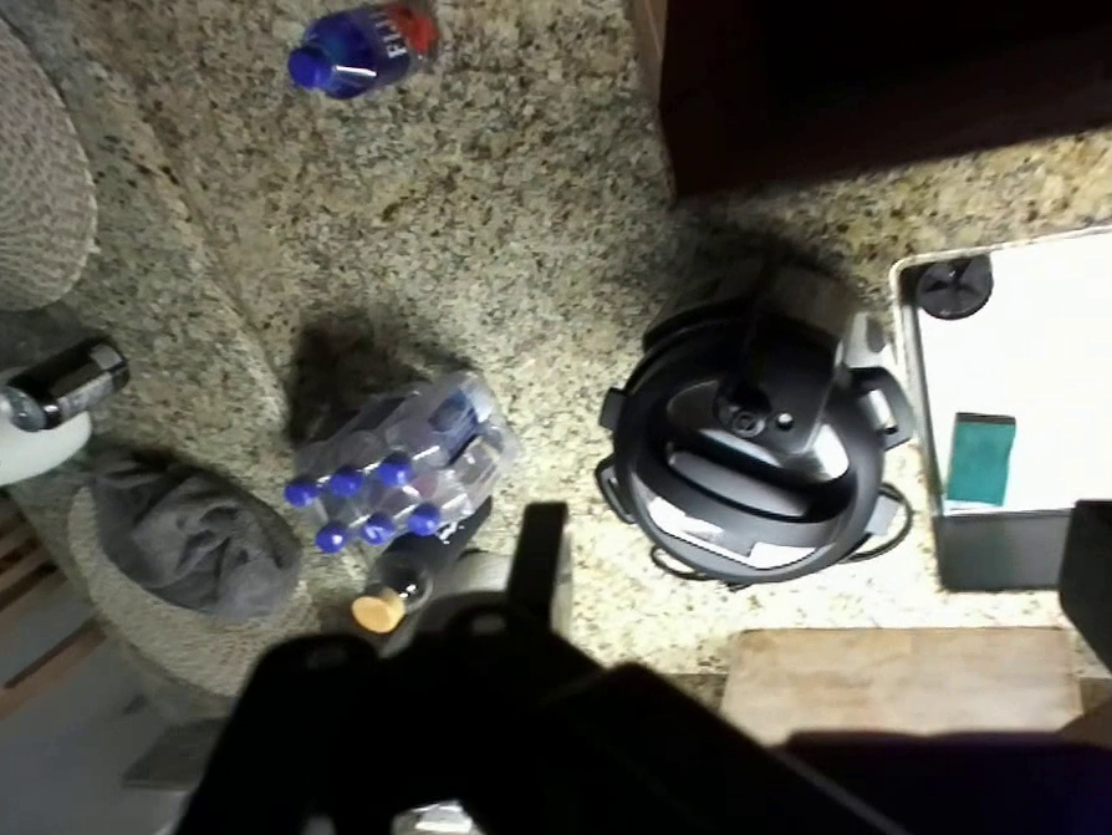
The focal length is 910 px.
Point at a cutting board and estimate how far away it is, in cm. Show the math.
Pixel: (821, 680)
Endpoints: (727, 688), (1072, 673)
Span in pixels = sqrt((1072 - 727)^2 + (688 - 673)^2) = 345 px
Physical span: about 37.6 cm
Depth = focal length * physical span / span in pixels = 910 * 37.6 / 345 = 99.2 cm
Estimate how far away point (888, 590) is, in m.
1.055
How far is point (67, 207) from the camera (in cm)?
94.5
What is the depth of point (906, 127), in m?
0.896
